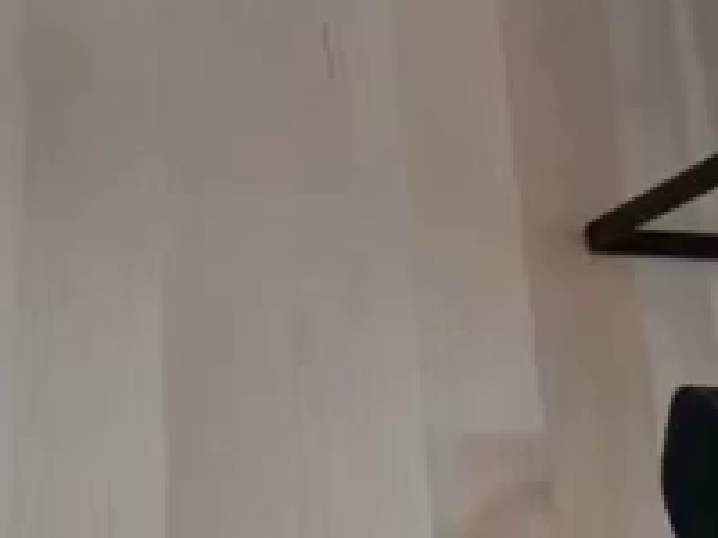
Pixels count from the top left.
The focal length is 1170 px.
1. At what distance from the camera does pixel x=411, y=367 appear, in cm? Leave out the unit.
41.7
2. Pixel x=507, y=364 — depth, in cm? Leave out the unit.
43.3
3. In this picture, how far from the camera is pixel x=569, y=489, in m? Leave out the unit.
0.429
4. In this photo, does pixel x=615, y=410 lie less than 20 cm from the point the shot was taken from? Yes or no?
No.
